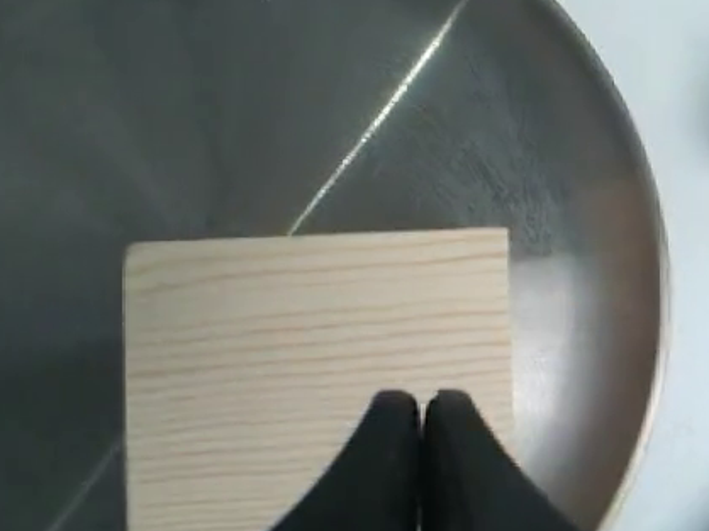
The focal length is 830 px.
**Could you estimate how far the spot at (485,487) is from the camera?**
Estimated at 8.7 cm.

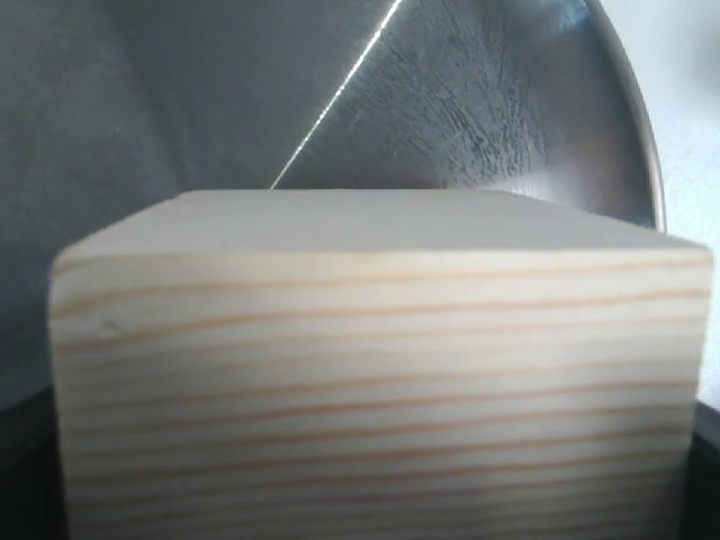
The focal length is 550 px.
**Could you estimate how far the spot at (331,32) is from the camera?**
Estimated at 15.8 cm.

